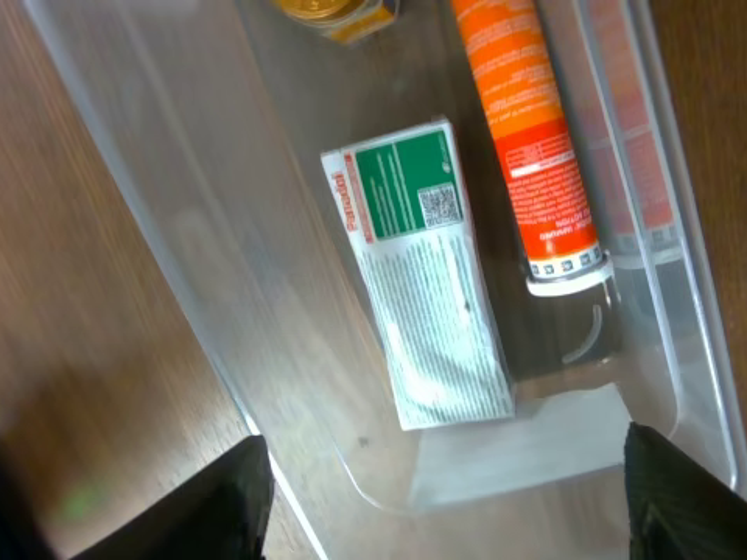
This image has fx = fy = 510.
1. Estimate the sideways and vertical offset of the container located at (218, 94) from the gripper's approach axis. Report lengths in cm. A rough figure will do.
9 cm left, 5 cm up
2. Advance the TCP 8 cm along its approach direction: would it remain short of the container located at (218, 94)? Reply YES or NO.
YES
